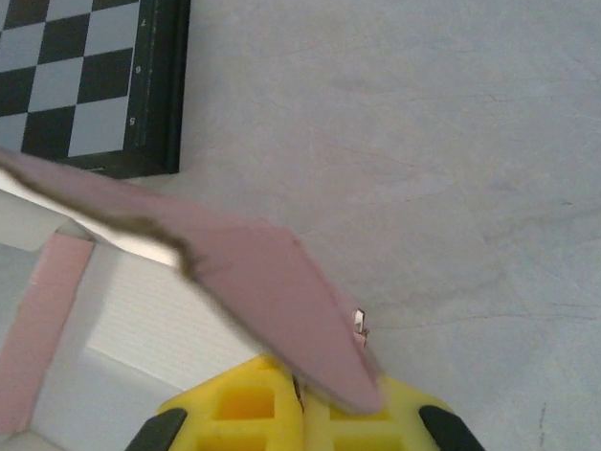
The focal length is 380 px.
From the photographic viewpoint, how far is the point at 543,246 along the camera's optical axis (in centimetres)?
21.1

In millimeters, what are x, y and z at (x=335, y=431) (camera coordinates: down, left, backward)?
(33, -6, -60)

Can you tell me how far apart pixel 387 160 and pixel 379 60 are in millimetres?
77

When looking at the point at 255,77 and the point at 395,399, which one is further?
the point at 255,77

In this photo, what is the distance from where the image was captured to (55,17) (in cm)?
28.3

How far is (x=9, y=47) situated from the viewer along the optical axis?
0.28 m

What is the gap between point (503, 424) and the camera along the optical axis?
192 mm

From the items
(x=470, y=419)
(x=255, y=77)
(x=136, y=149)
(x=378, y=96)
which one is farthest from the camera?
(x=255, y=77)

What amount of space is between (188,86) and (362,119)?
0.14 meters

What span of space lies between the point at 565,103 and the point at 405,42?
10.9 centimetres

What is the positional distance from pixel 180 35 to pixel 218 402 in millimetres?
305

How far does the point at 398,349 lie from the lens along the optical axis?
0.692 feet

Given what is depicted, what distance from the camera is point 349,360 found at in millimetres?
78

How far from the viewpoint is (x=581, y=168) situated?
218mm

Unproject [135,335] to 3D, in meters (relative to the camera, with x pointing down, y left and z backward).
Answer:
(0.072, 0.108, -0.243)

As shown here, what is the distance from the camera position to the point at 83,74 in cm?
26.1

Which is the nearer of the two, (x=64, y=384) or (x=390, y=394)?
(x=390, y=394)

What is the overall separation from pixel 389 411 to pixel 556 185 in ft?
0.69

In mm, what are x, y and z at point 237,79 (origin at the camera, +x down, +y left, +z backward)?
(-110, 48, -284)

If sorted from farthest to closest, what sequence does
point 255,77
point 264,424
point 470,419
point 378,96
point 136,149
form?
point 255,77
point 378,96
point 136,149
point 470,419
point 264,424

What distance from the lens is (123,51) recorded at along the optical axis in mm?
259

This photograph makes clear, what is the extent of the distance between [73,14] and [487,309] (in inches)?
13.83
